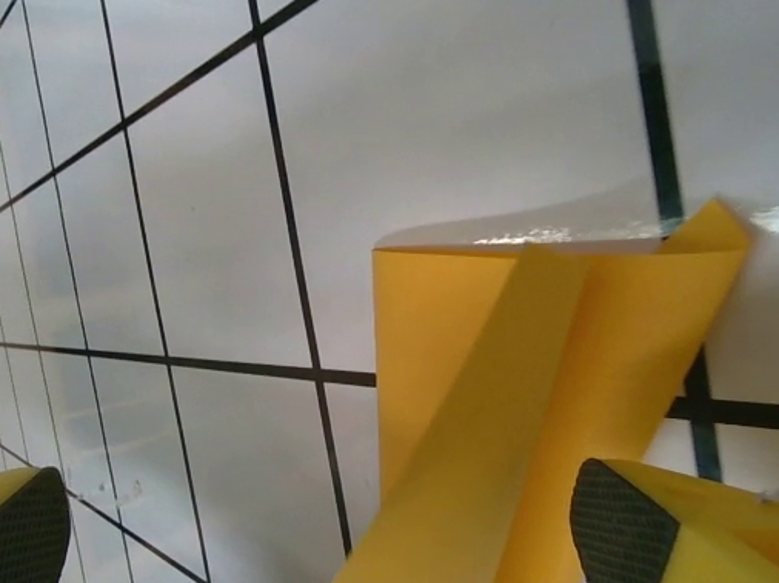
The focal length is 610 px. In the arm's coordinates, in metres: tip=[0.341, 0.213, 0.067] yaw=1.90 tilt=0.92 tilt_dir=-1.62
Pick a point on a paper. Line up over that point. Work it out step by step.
Paper: at (533, 360)
Going straight down, the gripper lands at: (451, 436)
Offset right in the picture ≈ 0.011 m
Offset up in the picture ≈ 0.015 m
Picture right, in the arm's axes = (cos(yaw), sin(yaw)) = (cos(1.90), sin(1.90)) = (-0.323, 0.946)
Picture up, in the arm's axes = (-sin(yaw), cos(yaw)) = (-0.946, -0.323)
Move = offset right × picture right + offset up × picture up = 0.011 × (-0.323, 0.946) + 0.015 × (-0.946, -0.323) = (-0.018, 0.006) m
Target = tip + move = (0.341, 0.213) + (-0.018, 0.006) = (0.323, 0.219) m
Distance to move = √((-0.018)² + 0.006²) = 0.019 m
Lined up before the move (within 0.02 m)? 0.019 < 0.02, so yes
